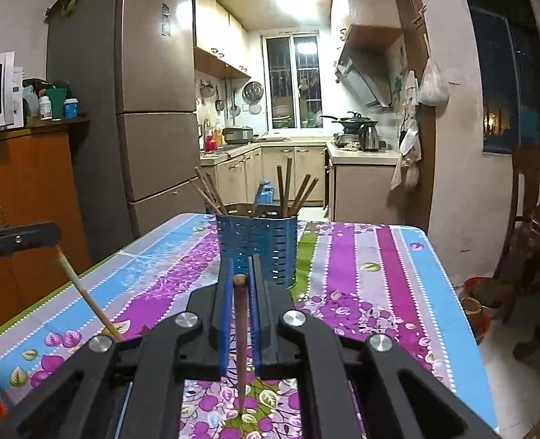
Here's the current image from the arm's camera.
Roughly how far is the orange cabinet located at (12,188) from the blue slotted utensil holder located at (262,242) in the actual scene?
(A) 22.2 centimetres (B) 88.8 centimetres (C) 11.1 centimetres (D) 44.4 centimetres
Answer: B
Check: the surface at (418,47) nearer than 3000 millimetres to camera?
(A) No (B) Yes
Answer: B
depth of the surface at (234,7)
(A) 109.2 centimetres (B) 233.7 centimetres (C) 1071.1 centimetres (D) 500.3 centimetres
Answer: B
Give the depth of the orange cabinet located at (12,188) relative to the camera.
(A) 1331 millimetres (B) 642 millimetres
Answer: B
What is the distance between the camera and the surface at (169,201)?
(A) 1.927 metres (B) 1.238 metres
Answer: B
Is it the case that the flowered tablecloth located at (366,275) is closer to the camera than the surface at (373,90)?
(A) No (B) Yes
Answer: B
